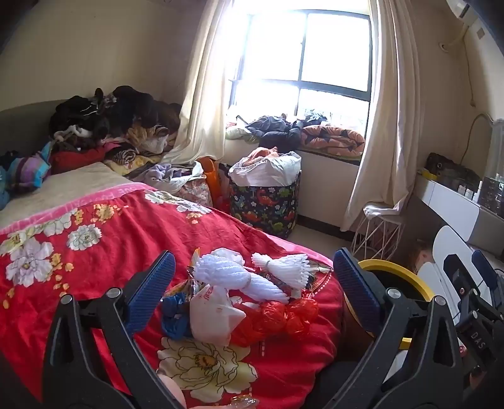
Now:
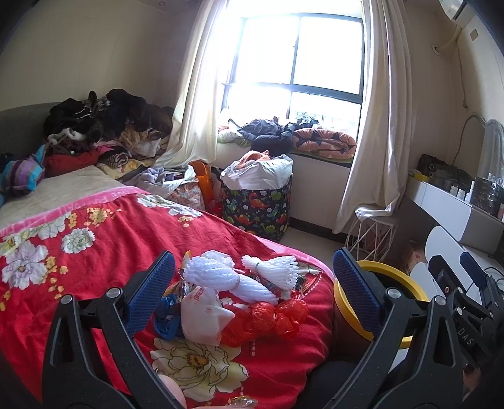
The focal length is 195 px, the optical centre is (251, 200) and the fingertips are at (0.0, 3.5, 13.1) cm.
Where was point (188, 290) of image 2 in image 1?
[198, 288]
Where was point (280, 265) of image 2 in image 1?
[291, 263]
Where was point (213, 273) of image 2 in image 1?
[224, 271]
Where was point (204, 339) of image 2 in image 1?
[213, 339]
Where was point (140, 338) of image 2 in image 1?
[146, 338]
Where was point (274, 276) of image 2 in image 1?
[285, 275]
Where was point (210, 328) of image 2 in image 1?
[221, 328]
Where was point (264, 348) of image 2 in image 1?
[273, 347]
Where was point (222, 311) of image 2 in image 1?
[233, 311]
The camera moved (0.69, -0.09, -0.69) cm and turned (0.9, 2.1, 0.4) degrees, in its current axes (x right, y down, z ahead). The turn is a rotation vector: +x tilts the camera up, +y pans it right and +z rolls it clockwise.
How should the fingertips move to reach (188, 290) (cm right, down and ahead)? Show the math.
Match in image 1: (198, 288)
Lens distortion: too large to triangulate
Estimated depth ≈ 24.5 cm
Right of the camera ≈ -9.0 cm
Down from the camera ≈ 12.8 cm
From the fingertips = (right, down, depth) − fingertips = (-9.0, 12.8, 24.5) − (0.0, 3.5, 13.1) = (-9.0, 9.3, 11.4) cm
If I closed now, would that point be between the fingertips? no
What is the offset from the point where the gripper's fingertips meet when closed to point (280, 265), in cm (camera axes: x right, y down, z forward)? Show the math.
Match in image 1: (291, 263)
Lens distortion: small
With the camera's turn undone = (291, 263) rotated by (-0.9, -2.1, -0.4) degrees = (284, 266)
Parallax in x = 284 − 280 = 4 px, too small to triangulate
Estimated depth ≈ 30.4 cm
Right of the camera ≈ 4.6 cm
Down from the camera ≈ 10.7 cm
From the fingertips = (right, down, depth) − fingertips = (4.6, 10.7, 30.4) − (0.0, 3.5, 13.1) = (4.6, 7.2, 17.3) cm
If I closed now, would that point be between the fingertips? no
